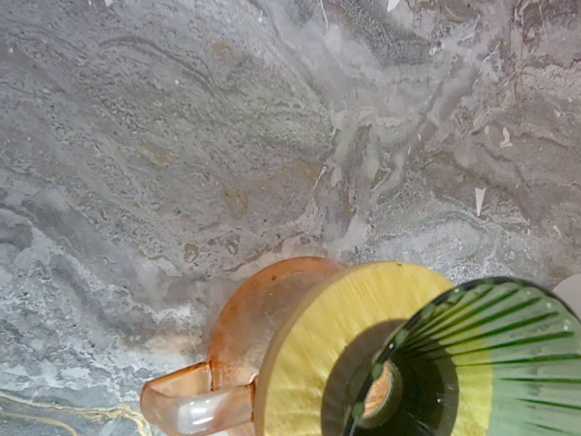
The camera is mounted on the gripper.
If I'm looking through this camera, how far away is the dripper near <488, 417>?
A. 0.046 m
B. 0.084 m
C. 0.026 m
D. 0.151 m
D
Does the spot at pixel <330, 16> or the spot at pixel <12, 206> sit farther from the camera?
A. the spot at pixel <330, 16>
B. the spot at pixel <12, 206>
A
How far back from the lens is the spot at pixel <217, 417>?
A. 0.243 m
B. 0.164 m
B
Pick the nearer of the spot at pixel <137, 134> and the spot at pixel <493, 320>.
A. the spot at pixel <137, 134>
B. the spot at pixel <493, 320>
B
how far the spot at pixel <137, 134> from the dripper near <488, 417>
A. 0.199 m
B. 0.414 m
A
How far off is the spot at pixel <16, 363> from whoever took this picture?
A. 0.701 m
B. 0.386 m
C. 0.117 m
D. 0.213 m
D
Straight-line distance, the spot at pixel <16, 363> to the spot at pixel <12, 206>?
A. 0.138 m
B. 0.064 m
B
